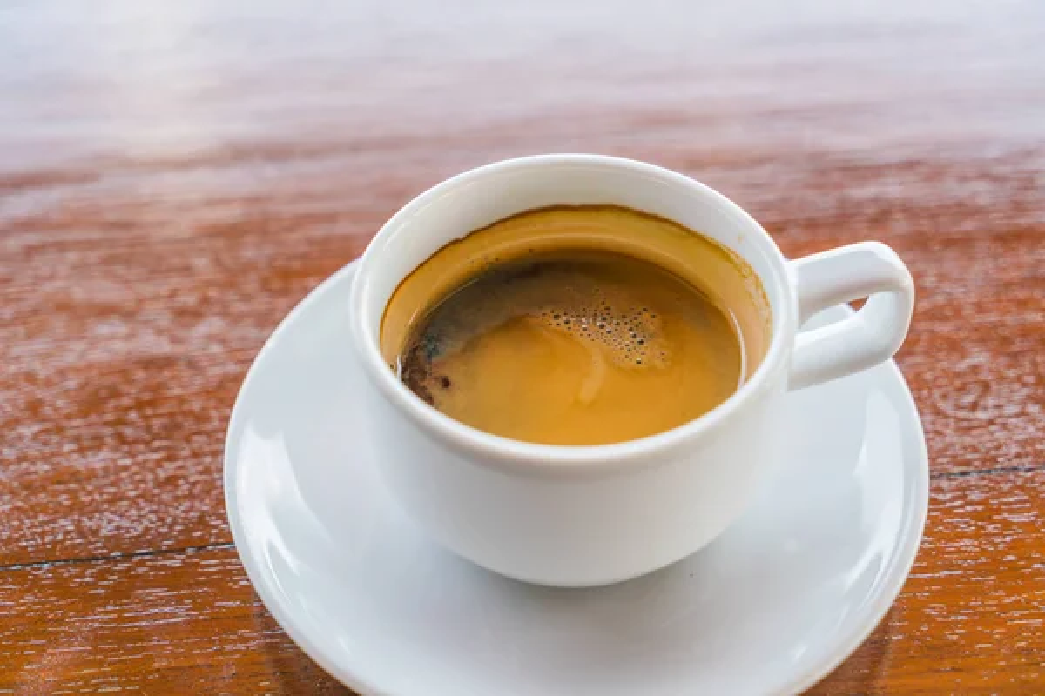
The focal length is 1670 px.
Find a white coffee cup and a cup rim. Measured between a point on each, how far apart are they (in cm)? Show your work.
White coffee cup: at (610, 479), depth ≈ 29.5 cm
Cup rim: at (565, 453), depth ≈ 29.3 cm
Gap across the image ≈ 0.9 cm
Depth gap = 29.5 − 29.3 = 0.2 cm
Distance = √(gap across the image² + depth gap²) = √(0.9² + 0.2²) = 0.9 cm
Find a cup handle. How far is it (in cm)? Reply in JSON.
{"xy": [857, 327], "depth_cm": 33.1}
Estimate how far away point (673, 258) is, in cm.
37.1
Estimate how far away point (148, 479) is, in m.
0.374
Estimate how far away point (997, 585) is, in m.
0.344
